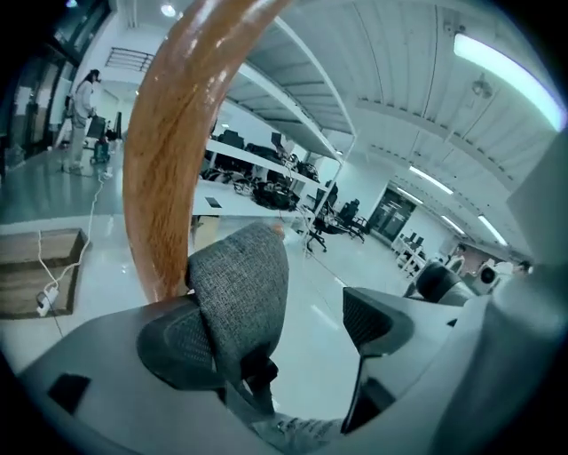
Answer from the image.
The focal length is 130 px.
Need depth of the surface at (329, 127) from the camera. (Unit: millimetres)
Roughly 1592 mm.
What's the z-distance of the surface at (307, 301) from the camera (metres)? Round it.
Roughly 1.32 m.
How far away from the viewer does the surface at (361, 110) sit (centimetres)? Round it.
Depth: 198 cm.
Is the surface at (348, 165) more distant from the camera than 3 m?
Yep.
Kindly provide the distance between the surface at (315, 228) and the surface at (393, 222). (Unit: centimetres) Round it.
It's about 492 cm.
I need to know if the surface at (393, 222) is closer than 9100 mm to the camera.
Yep.
